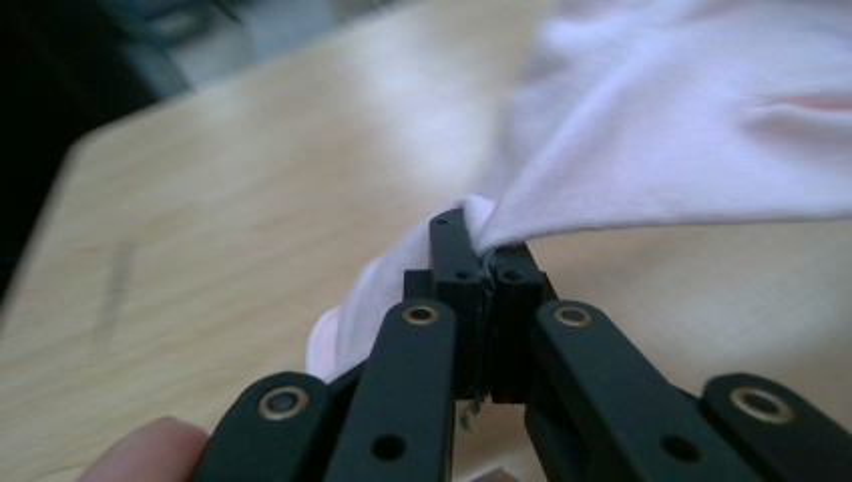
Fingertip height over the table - 3 inches
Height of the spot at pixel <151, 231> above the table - 0 inches
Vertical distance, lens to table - 6 inches
